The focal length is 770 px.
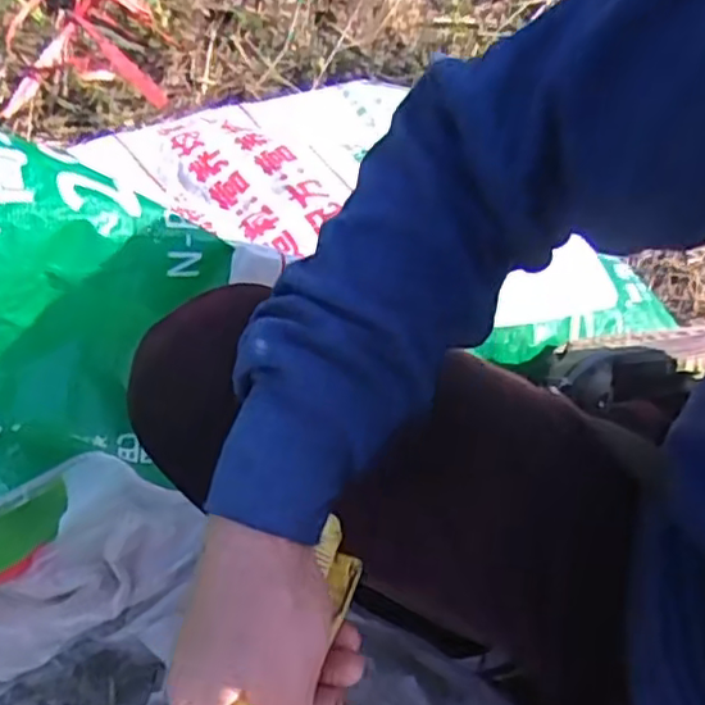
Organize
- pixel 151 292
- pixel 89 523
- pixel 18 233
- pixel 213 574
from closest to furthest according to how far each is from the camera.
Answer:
pixel 213 574, pixel 18 233, pixel 151 292, pixel 89 523

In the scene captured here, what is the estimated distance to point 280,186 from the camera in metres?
0.572

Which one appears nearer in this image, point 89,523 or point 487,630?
point 487,630

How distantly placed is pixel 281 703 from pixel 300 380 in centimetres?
12.3

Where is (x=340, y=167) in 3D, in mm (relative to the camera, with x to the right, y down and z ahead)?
(-9, -138, 589)

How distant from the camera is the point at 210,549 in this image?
306 mm

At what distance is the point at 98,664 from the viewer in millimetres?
678

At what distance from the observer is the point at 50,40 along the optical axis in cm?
97.6

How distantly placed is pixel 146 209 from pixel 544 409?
25.6cm

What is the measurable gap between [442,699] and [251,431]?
34.5 centimetres

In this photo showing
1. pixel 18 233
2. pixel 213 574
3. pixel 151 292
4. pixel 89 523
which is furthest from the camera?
pixel 89 523

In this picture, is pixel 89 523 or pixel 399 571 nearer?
pixel 399 571

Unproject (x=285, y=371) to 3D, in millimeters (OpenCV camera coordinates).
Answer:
(-26, 7, 298)

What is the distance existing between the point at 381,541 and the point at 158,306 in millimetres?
192

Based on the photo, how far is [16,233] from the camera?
0.402m

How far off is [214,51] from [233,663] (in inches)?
34.28

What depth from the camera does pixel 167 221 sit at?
441 millimetres

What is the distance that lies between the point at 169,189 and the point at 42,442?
0.709 feet

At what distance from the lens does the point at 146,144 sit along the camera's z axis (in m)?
0.625

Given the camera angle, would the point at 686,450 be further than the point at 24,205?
No

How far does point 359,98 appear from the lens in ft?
2.124

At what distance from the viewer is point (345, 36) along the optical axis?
39.17 inches

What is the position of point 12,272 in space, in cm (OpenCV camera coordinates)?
(-18.2, -4.2, 41.2)
